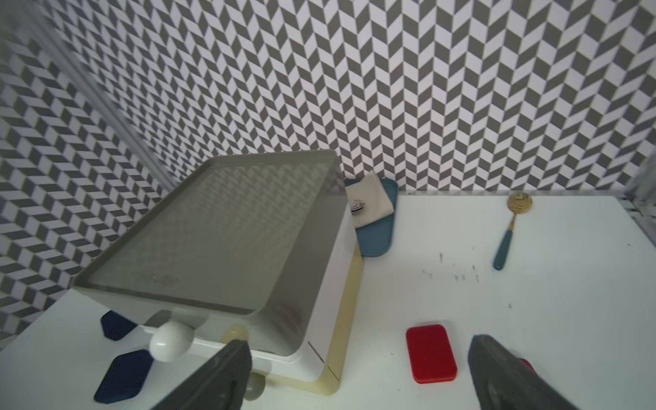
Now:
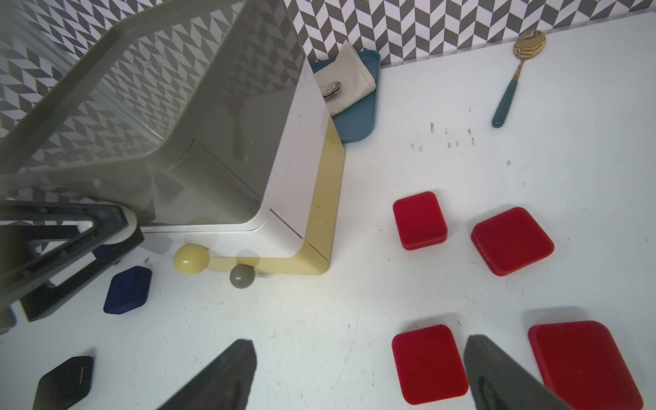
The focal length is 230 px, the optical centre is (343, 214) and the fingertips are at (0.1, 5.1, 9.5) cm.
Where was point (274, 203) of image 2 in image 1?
[310, 335]
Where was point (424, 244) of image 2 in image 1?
[434, 380]
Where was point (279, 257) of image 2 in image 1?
[300, 378]
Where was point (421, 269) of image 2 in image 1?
[430, 404]
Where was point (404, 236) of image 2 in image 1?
[415, 368]
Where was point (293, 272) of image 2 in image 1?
[304, 388]
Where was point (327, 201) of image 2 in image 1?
[346, 317]
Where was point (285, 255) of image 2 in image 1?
[308, 379]
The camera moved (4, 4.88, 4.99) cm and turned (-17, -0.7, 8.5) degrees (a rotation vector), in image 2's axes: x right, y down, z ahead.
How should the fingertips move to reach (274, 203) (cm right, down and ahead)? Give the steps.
Match in image 1: (310, 335)
Lens distortion: small, but non-square pixels can throw off triangulation
Depth by eye ≈ 18.6 cm
Right of the camera = (x − centre x) × depth ÷ focal length = (274 − 343) × 18.6 ÷ 230 = -5.6 cm
Down from the camera = (y − centre y) × depth ÷ focal length = (203 − 214) × 18.6 ÷ 230 = -0.9 cm
Offset = (right, down, depth) − fingertips = (-5.6, -0.9, 18.6) − (0.1, 5.1, 9.5) = (-5.7, -6.0, 9.1) cm
If I closed now, would that point be between the fingertips? no
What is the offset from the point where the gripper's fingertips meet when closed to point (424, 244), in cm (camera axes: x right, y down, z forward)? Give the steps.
Match in image 1: (434, 380)
Lens distortion: small, but non-square pixels can throw off triangulation
Depth by eye ≈ 26.4 cm
Right of the camera ≈ 9.2 cm
Down from the camera ≈ 3.2 cm
Offset = (right, down, depth) − fingertips = (9.2, 3.2, 26.4) − (0.1, 5.1, 9.5) = (9.1, -1.9, 16.9) cm
If I closed now, would that point be between the fingertips? no
